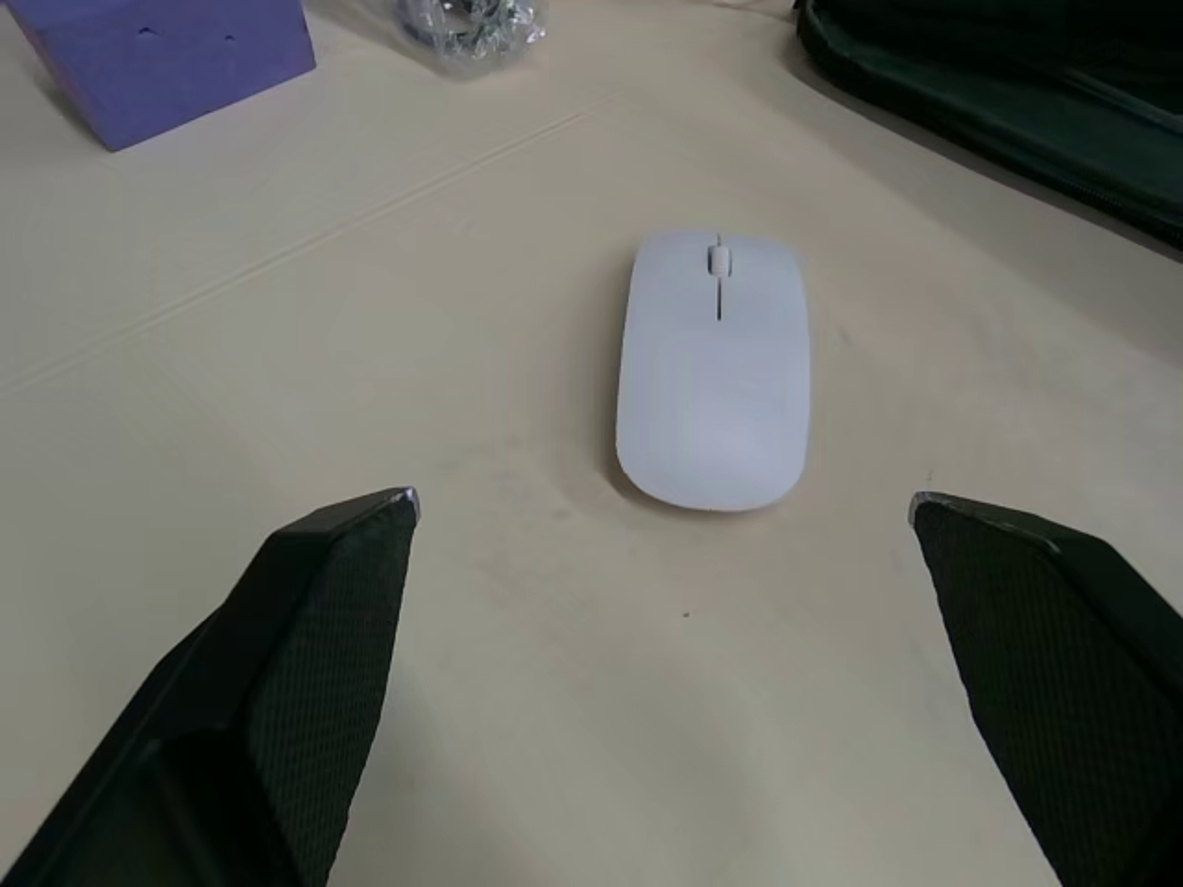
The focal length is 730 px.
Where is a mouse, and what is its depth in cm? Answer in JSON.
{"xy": [716, 368], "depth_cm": 22.3}
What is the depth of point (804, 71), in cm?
35.1
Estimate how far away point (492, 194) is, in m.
0.29
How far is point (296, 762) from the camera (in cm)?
6.3
